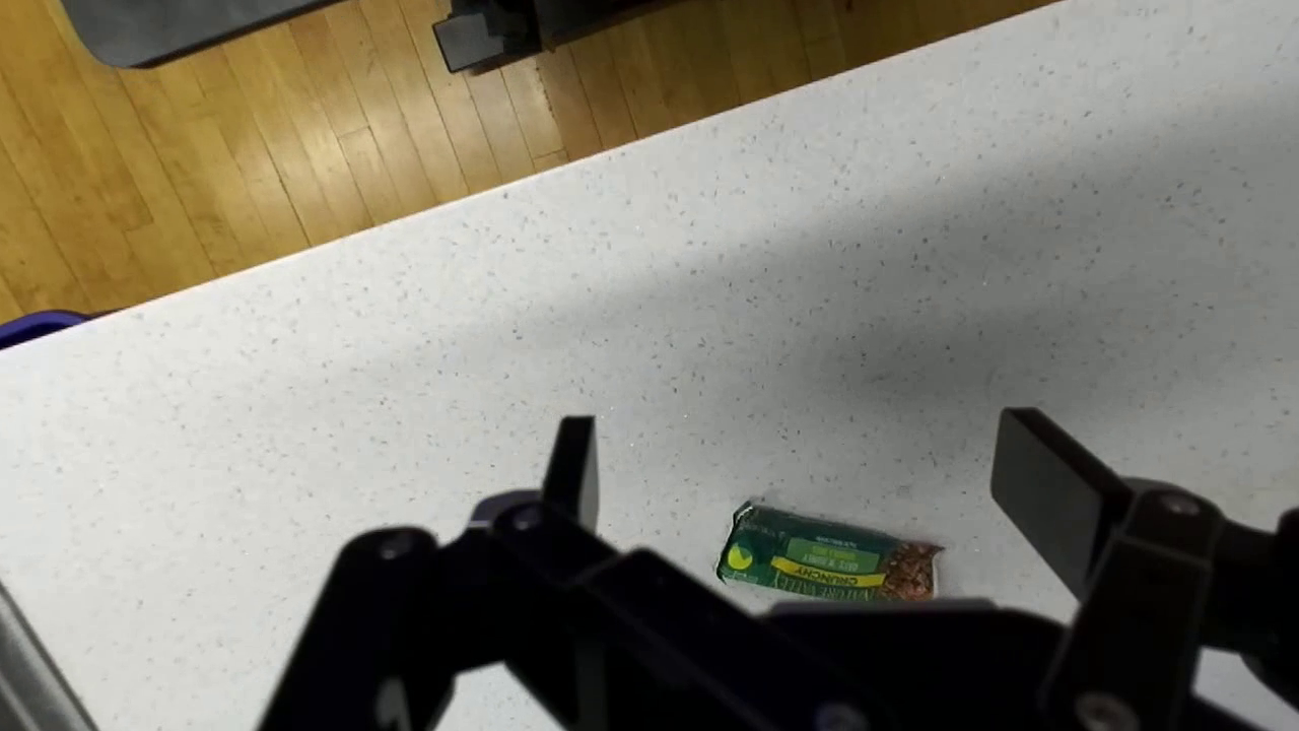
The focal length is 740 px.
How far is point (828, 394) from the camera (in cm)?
41.1
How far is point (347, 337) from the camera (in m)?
0.404
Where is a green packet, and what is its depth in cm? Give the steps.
Position in the image: (823, 559)
Edge pixels: (728, 540), (935, 577)
Span in the image = √((935 - 728)² + (577 - 540)²) = 210 px
Physical span ≈ 12.5 cm
Depth = focal length · physical span / span in the image = 740 · 12.5 / 210 = 44.0 cm
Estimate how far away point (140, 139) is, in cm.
121.7
